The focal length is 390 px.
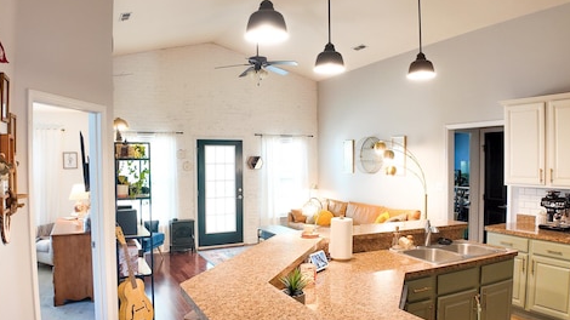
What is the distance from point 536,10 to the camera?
441 centimetres

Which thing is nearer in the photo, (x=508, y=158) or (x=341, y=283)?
(x=341, y=283)

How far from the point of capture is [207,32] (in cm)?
644

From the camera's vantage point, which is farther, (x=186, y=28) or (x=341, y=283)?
(x=186, y=28)

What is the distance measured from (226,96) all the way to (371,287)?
5756 millimetres

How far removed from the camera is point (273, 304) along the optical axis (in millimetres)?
1302

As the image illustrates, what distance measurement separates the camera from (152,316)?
364 cm

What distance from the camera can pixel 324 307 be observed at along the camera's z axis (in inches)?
73.3

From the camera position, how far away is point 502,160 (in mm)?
5738

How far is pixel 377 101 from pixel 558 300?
3.90 m

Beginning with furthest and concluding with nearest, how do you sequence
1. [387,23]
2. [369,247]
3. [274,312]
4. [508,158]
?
1. [387,23]
2. [508,158]
3. [369,247]
4. [274,312]

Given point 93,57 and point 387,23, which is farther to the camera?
point 387,23

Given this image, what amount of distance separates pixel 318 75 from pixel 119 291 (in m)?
5.68

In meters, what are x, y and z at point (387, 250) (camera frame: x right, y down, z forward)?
(0.80, 0.71, 3.05)

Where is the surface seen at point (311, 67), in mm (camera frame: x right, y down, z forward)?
(482, -1747, 7410)

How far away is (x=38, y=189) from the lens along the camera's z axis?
21.5 feet

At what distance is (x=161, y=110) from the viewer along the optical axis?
22.3ft

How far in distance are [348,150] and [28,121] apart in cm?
552

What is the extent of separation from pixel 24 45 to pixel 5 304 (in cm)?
158

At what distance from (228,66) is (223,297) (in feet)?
21.0

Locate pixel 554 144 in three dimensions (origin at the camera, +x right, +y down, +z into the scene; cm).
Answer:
(268, -15, 396)

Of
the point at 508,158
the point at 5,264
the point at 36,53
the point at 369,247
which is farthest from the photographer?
the point at 508,158

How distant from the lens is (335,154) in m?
7.72
